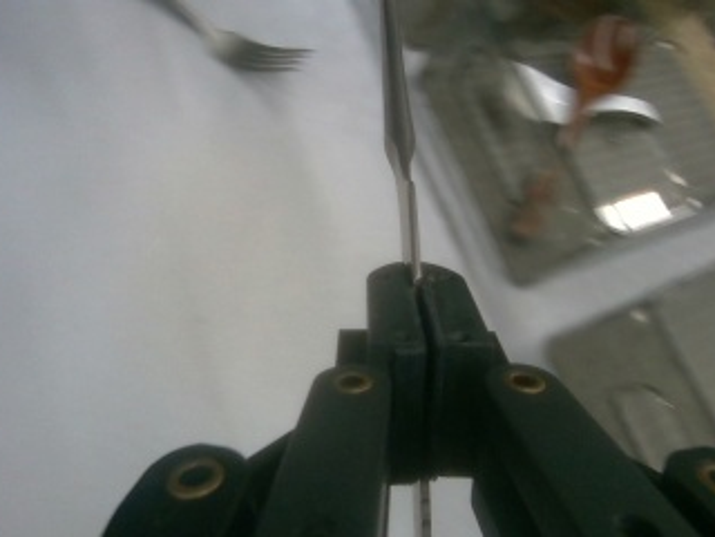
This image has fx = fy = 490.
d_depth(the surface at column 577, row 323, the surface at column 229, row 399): 5.9 cm
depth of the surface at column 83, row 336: 20.6 cm
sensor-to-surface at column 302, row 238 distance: 24.7 cm
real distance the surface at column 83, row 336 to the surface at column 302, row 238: 10.6 cm
